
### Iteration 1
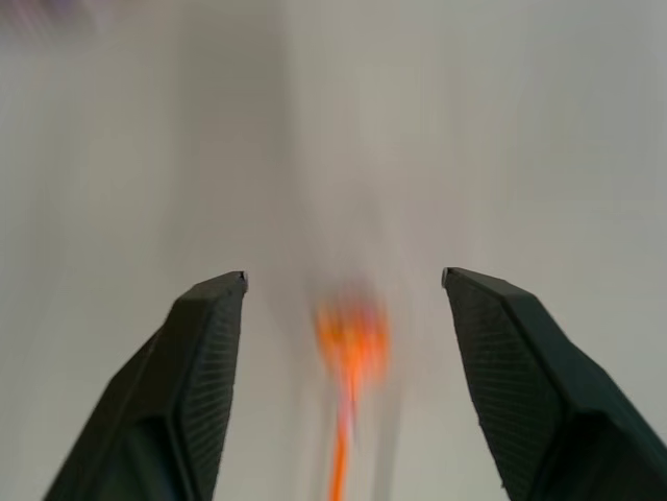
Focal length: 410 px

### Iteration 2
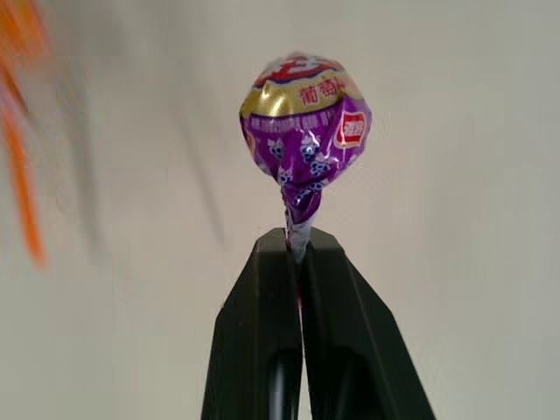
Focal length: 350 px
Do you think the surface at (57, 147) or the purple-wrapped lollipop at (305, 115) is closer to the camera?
the purple-wrapped lollipop at (305, 115)
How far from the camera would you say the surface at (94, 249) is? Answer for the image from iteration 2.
160 mm
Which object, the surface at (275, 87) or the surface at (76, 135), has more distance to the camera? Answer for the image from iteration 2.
the surface at (76, 135)
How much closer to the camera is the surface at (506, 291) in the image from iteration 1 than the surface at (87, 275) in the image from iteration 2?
85 mm
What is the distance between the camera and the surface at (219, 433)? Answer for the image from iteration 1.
74 mm
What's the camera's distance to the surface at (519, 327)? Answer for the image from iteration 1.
68 mm
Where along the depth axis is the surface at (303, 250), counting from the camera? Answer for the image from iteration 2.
82 mm
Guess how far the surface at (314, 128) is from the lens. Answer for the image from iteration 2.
73 mm
